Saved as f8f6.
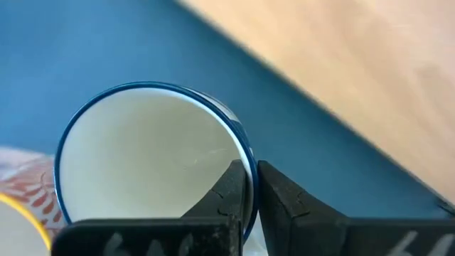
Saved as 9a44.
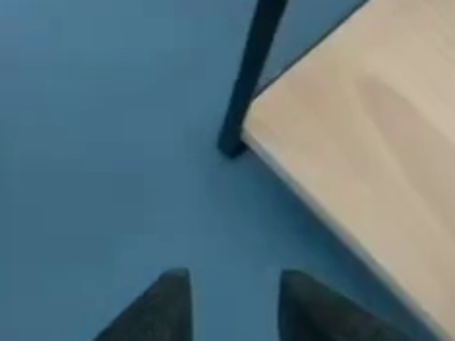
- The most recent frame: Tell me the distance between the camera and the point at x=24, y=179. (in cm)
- Approximately 32 cm.
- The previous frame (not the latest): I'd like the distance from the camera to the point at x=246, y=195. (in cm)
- Approximately 9 cm.
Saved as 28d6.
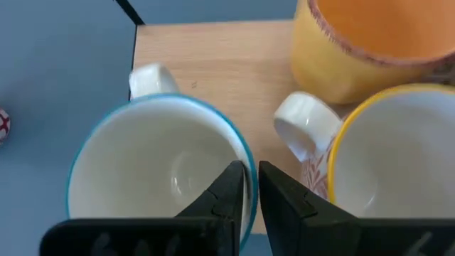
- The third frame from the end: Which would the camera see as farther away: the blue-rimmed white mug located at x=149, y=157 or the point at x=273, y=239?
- The blue-rimmed white mug located at x=149, y=157.
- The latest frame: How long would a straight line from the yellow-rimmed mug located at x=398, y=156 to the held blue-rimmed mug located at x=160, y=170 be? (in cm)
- Approximately 14 cm.
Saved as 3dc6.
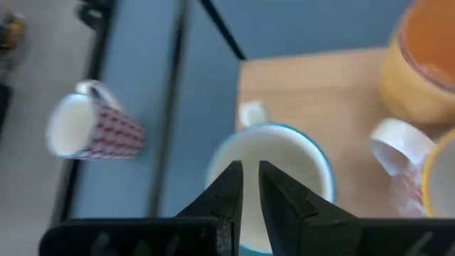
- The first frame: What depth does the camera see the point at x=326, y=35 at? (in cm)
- Approximately 17 cm.
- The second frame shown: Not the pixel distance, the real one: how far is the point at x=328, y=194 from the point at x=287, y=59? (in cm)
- Approximately 10 cm.
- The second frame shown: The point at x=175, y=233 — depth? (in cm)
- Approximately 32 cm.
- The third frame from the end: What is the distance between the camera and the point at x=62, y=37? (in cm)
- Approximately 35 cm.
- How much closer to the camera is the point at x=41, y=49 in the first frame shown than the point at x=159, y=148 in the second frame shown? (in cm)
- 13 cm.
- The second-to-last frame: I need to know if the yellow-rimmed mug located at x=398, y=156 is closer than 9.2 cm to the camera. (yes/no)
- No.
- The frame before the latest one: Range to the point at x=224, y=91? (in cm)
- Approximately 21 cm.
